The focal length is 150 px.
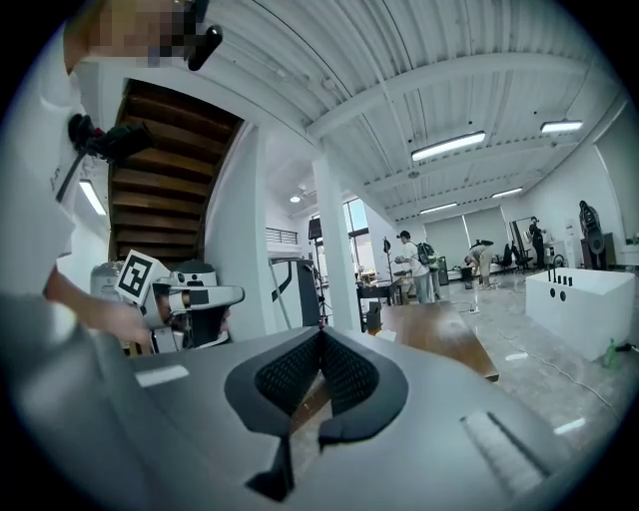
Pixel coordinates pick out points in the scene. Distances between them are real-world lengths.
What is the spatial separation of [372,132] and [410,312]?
2.212 m

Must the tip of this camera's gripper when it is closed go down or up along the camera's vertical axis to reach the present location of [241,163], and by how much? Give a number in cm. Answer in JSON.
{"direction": "up", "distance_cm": 102.3}

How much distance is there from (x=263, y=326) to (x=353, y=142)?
2.480 m

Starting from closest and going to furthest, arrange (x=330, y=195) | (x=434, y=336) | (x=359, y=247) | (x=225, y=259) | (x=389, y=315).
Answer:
(x=434, y=336), (x=389, y=315), (x=225, y=259), (x=330, y=195), (x=359, y=247)

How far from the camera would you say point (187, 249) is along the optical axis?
1897 mm

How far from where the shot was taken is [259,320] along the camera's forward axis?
3.321ft

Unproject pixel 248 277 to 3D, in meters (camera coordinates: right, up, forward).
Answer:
(-0.575, -0.195, 1.108)

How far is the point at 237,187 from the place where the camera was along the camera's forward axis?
1360mm

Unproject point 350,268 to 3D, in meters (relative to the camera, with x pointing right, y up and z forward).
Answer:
(0.332, -0.177, 1.656)

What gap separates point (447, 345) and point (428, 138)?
264.9 centimetres

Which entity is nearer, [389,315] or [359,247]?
[389,315]

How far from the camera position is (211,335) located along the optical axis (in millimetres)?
191

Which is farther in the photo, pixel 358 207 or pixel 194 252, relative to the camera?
pixel 358 207

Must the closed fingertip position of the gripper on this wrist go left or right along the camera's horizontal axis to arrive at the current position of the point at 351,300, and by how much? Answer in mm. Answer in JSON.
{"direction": "right", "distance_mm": 332}

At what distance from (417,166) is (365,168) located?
102.5cm

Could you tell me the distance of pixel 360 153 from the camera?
210.2 cm

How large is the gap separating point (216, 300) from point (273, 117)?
5.615 ft

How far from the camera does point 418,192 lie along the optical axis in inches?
132.42

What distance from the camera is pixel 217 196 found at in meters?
1.877

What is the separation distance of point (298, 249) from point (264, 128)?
7173mm

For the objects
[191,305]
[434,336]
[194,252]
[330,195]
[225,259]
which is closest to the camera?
[191,305]

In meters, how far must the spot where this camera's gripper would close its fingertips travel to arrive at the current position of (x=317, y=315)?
1.685

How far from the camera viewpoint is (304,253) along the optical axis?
26.718ft

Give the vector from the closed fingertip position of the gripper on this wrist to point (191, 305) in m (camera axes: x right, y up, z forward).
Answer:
(-0.169, -0.019, 0.054)

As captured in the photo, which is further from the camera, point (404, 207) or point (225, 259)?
point (404, 207)

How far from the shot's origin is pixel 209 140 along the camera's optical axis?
1149 millimetres

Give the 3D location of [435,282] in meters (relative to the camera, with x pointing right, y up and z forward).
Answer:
(2.718, -0.708, 3.040)
